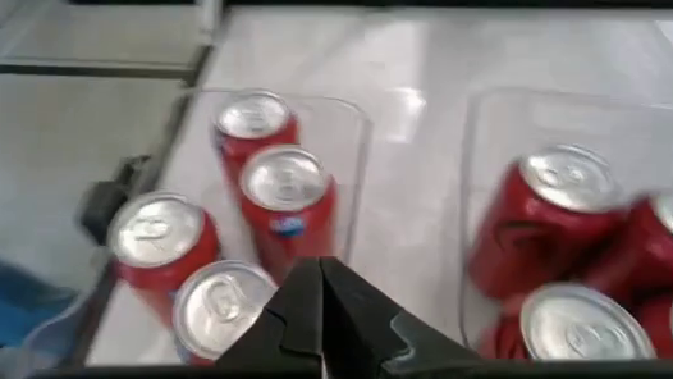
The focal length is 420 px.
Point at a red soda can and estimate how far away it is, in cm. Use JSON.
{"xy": [161, 242], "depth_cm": 24.5}
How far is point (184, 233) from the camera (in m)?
0.247
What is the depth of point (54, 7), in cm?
242.1
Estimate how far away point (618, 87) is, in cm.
47.5
